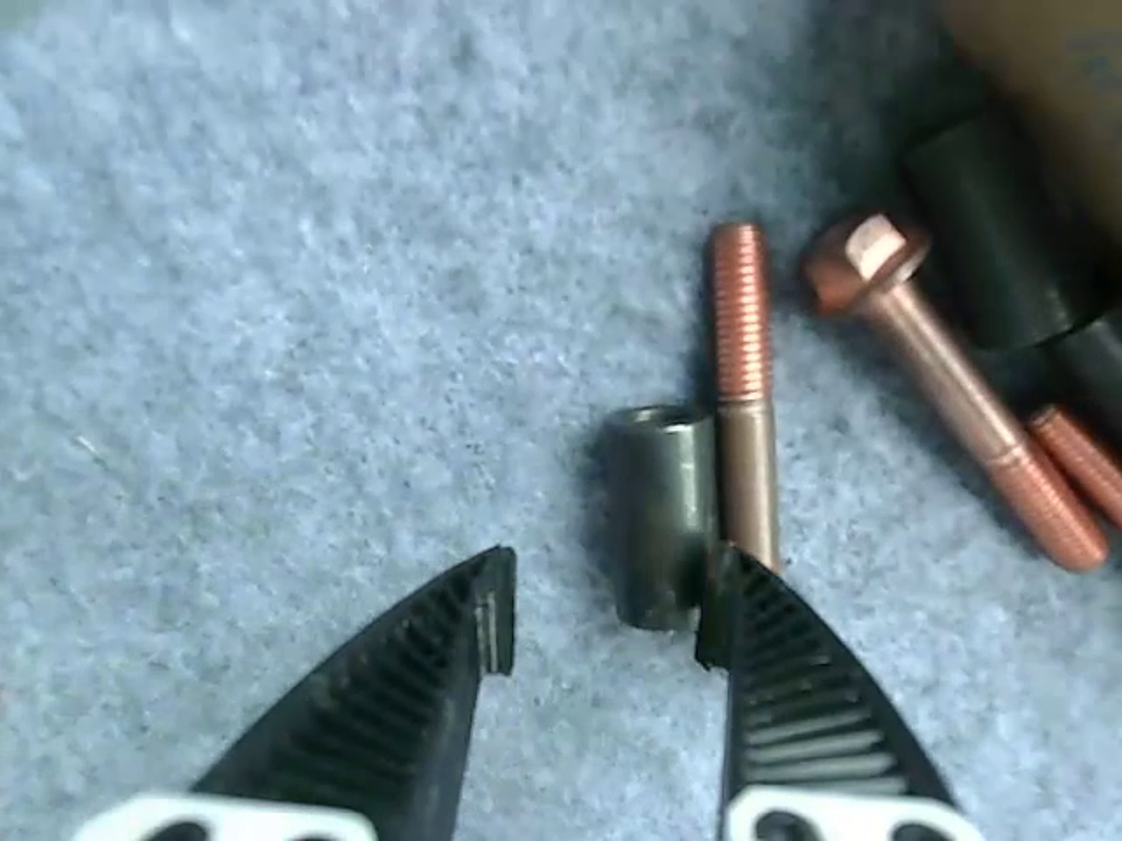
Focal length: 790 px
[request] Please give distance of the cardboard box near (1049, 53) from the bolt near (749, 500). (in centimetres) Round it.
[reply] 7 cm
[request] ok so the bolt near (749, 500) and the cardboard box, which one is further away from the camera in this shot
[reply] The bolt
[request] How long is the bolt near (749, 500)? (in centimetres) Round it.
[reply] 5 cm
